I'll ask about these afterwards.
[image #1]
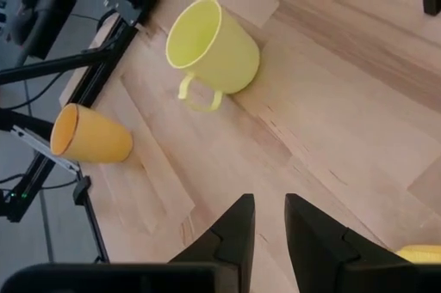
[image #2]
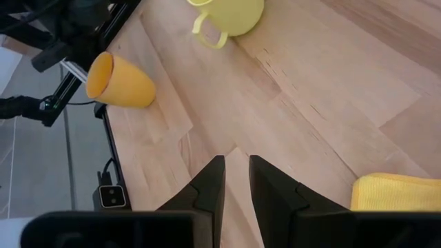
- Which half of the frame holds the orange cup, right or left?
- left
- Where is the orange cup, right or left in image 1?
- left
